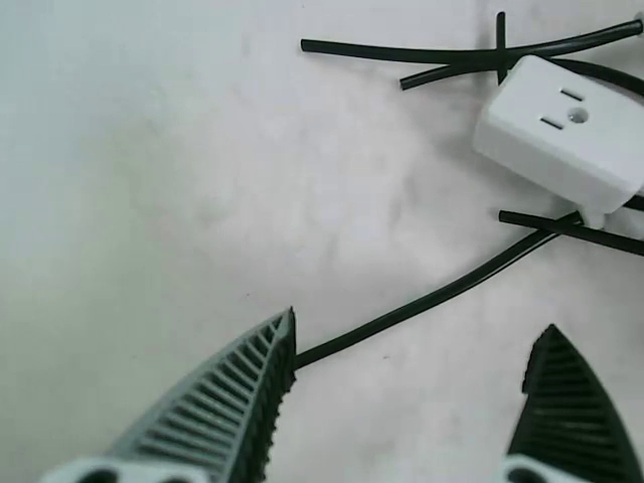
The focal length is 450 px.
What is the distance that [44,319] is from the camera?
0.615 feet

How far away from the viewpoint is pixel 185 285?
0.181 m

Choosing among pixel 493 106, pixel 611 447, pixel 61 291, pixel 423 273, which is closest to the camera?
pixel 611 447

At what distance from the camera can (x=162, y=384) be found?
17.6 cm

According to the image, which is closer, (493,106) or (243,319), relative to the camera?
(493,106)

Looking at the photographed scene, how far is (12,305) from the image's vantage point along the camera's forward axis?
0.626 feet

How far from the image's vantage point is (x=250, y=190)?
0.604 ft

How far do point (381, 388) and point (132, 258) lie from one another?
11.2 centimetres

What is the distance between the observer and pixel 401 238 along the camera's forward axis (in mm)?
172

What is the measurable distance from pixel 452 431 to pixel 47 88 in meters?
0.222

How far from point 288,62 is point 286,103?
18 millimetres

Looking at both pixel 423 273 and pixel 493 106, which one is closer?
pixel 493 106

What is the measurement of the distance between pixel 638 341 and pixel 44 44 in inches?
10.78

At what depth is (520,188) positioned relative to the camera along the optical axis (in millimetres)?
169

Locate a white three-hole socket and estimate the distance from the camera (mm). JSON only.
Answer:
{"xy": [558, 127], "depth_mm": 138}

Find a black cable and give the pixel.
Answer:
(433,297)

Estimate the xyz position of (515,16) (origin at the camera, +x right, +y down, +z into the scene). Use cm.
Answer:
(7.7, -8.9, 18.1)

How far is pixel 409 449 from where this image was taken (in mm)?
159

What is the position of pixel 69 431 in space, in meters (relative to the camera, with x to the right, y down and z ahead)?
(-0.098, 0.074, 0.177)
